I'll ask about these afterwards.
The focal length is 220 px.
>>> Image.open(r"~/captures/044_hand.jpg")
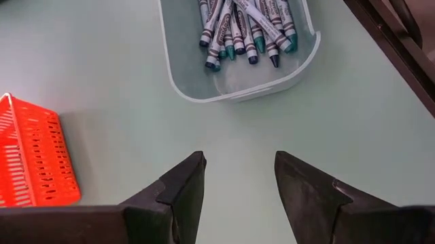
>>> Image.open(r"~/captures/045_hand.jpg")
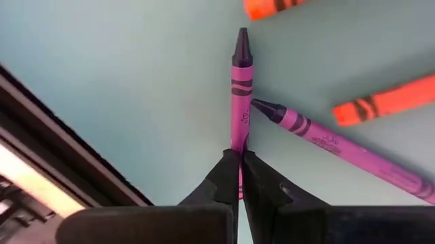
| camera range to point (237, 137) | 95 millimeters. |
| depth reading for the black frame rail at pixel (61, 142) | 135 millimeters. |
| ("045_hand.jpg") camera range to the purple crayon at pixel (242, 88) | 83 millimeters. |
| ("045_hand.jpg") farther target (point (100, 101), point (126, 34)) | Point (100, 101). |
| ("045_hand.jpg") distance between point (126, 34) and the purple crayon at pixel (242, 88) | 53 millimeters. |
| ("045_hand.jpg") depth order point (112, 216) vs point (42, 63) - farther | Point (42, 63). |
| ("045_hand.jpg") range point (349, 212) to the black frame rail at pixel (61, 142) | 156 millimeters. |
